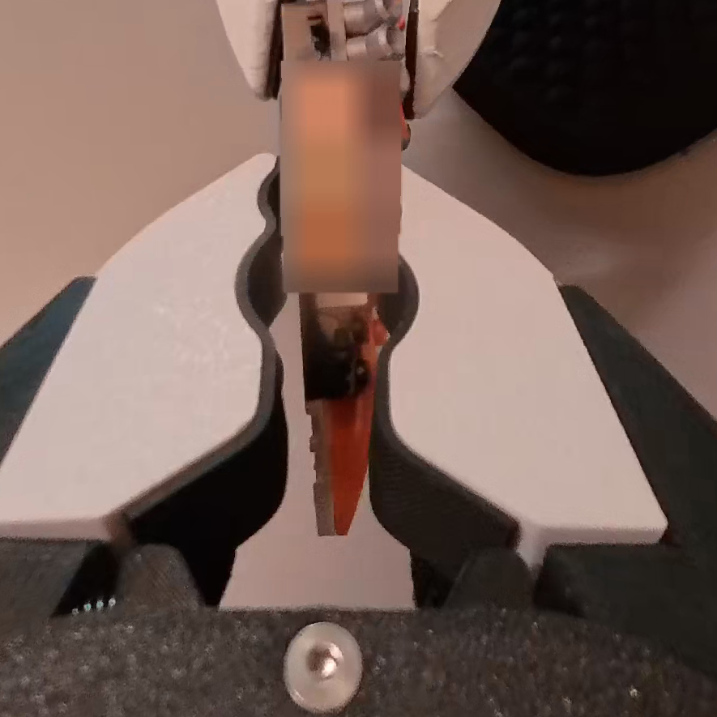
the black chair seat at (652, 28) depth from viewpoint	27.6 centimetres
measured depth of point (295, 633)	5.7 centimetres
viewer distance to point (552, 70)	27.3 centimetres
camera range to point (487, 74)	27.8 centimetres
